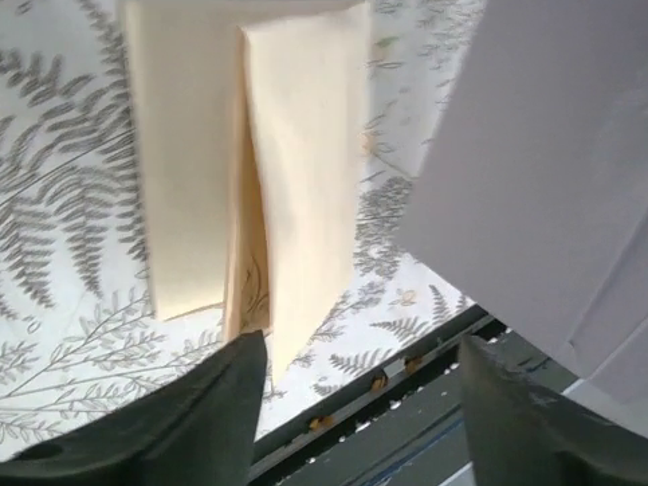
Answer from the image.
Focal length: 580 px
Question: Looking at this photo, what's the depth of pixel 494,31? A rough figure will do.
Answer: It's about 196 millimetres away.

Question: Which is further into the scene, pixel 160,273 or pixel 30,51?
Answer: Pixel 160,273, I'd say.

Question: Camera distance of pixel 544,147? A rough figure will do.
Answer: The depth is 202 millimetres.

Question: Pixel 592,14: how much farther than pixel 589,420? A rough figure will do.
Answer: About 87 millimetres further away.

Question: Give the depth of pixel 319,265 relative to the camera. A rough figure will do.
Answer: It's about 275 millimetres away.

